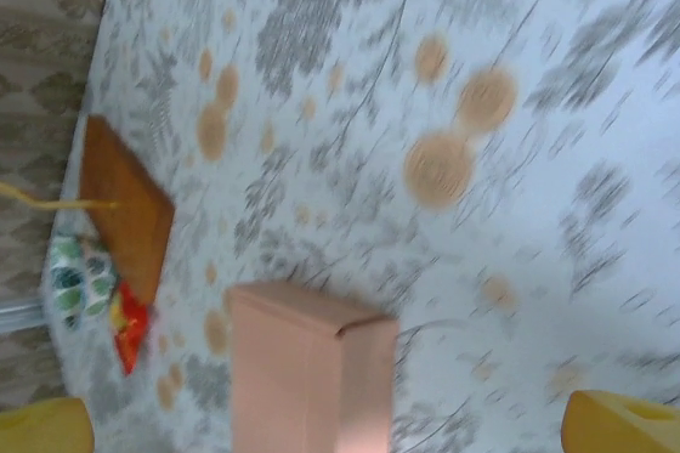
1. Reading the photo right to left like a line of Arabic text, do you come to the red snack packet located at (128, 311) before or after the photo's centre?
after
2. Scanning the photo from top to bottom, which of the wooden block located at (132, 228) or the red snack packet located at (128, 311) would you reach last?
the red snack packet
